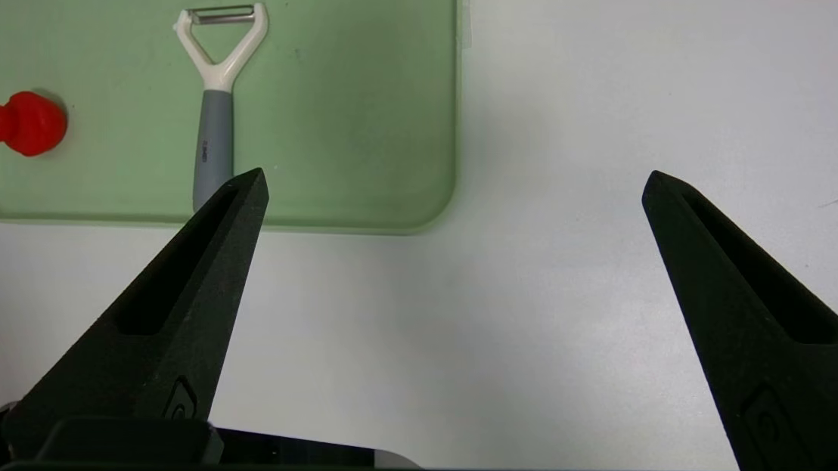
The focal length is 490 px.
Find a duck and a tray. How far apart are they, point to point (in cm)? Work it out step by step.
Duck: at (20, 125), depth: about 34.1 cm
Tray: at (361, 85), depth: about 30.7 cm
Gap in the image plane: about 24.4 cm
Depth gap = 34.1 - 30.7 = 3.4 cm
Total distance = sqrt(gap in the image plane^2 + depth gap^2) = sqrt(24.4^2 + 3.4^2) = 24.6 cm
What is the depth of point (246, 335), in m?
0.334
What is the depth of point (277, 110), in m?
0.321
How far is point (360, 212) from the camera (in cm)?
31.1
